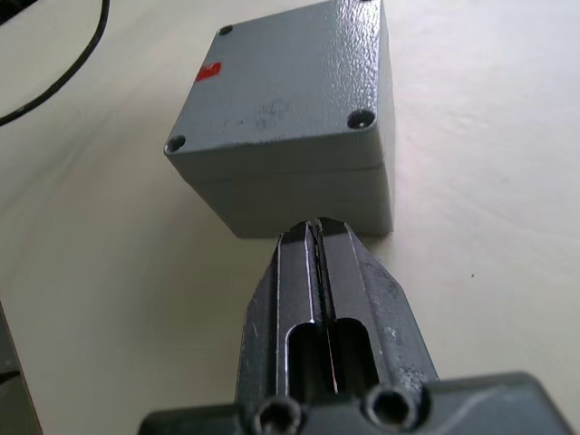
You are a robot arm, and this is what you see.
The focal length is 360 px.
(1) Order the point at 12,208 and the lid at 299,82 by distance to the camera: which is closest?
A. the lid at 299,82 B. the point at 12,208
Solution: A.
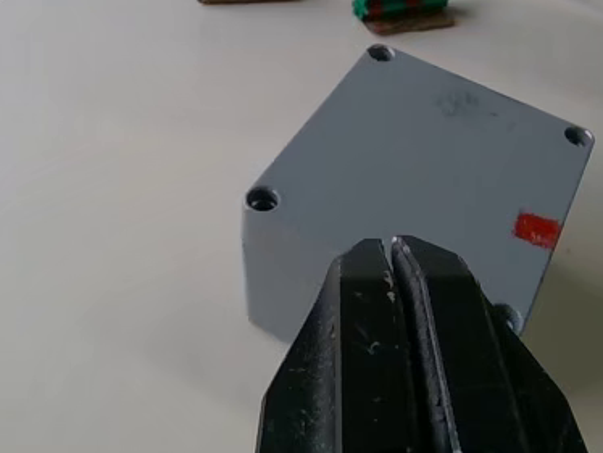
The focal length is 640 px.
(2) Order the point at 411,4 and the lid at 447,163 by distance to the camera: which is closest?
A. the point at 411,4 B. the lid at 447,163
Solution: B.
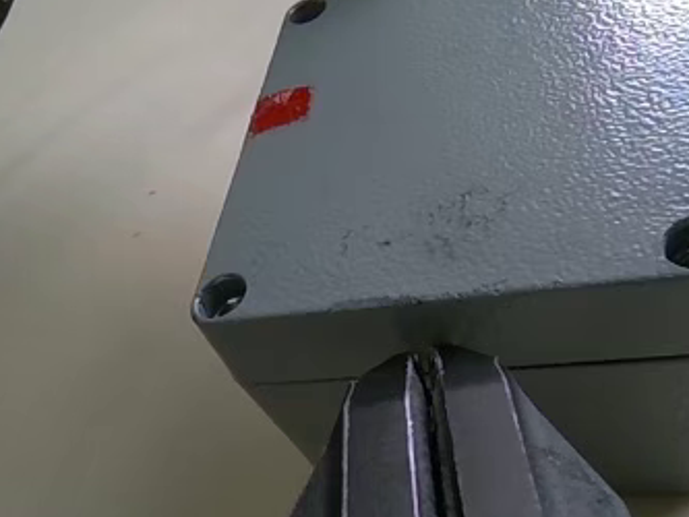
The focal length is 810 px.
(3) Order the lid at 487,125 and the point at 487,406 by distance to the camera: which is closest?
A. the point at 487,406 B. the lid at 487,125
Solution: A.
